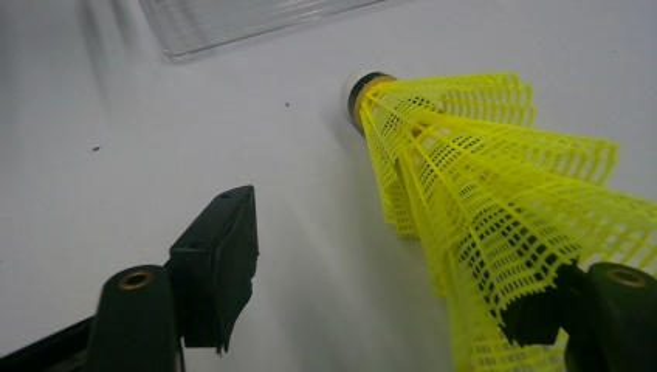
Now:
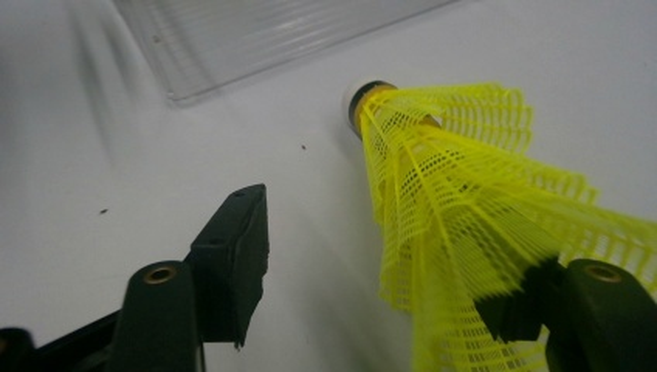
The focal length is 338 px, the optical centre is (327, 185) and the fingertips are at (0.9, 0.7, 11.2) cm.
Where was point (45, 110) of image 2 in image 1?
[46, 57]
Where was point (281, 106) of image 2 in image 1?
[271, 68]
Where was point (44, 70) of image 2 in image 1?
[46, 21]
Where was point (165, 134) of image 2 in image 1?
[158, 85]
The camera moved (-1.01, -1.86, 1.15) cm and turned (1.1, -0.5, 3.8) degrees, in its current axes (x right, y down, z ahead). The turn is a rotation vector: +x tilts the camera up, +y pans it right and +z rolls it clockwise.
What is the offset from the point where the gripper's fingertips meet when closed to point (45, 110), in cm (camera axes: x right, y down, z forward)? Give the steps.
Match in image 1: (46, 57)
Lens distortion: small
Corrected for the turn = (46, 57) rotated by (-1.1, 0.5, -3.8) degrees = (45, 84)
Shift in y = 84 - 110 = -26 px
Pixels from centre = 84 - 185 = -101 px
Depth = (focal length * move down - pixels from centre * move ahead) / shift = (338 * (-1.86) - (-101) * 1.15) / (-26) = (-628.68 - (-116.15)) / (-26) = -512.53 / (-26) = 19.7 cm
Right of the camera: about -16.6 cm
Down from the camera: about -4.4 cm
From the fingertips = (right, down, depth) - fingertips = (-16.6, -4.4, 19.7) - (0.9, 0.7, 11.2) = (-17.5, -5.1, 8.5) cm
Between the fingers? no
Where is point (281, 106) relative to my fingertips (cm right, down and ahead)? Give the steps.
Match in image 1: (271, 68)
Lens distortion: small
Corrected for the turn = (271, 68) rotated by (-1.1, 0.5, -3.8) degrees = (267, 79)
Shift in y = 79 - 106 = -27 px
Pixels from centre = 79 - 185 = -106 px
Depth = (focal length * move down - pixels from centre * move ahead) / shift = (338 * (-1.86) - (-106) * 1.15) / (-27) = (-628.68 - (-121.9)) / (-27) = -506.78 / (-27) = 18.8 cm
Right of the camera = (x - centre x) * depth / focal length = (281 - 327) * 18.8 / 338 = -2.6 cm
Down from the camera = (y - centre y) * depth / focal length = (106 - 185) * 18.8 / 338 = -4.4 cm
From the fingertips = (right, down, depth) - fingertips = (-2.6, -4.4, 18.8) - (0.9, 0.7, 11.2) = (-3.5, -5.1, 7.6) cm
Between the fingers? no
